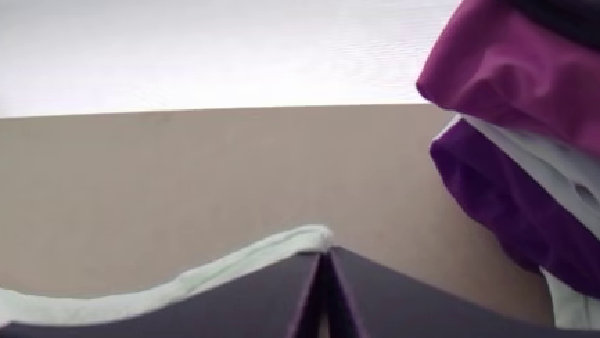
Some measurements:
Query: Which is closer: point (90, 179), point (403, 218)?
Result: Point (403, 218)
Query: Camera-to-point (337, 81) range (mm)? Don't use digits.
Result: Five hundred twenty millimetres
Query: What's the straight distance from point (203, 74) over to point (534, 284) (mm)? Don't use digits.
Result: Four hundred twenty millimetres
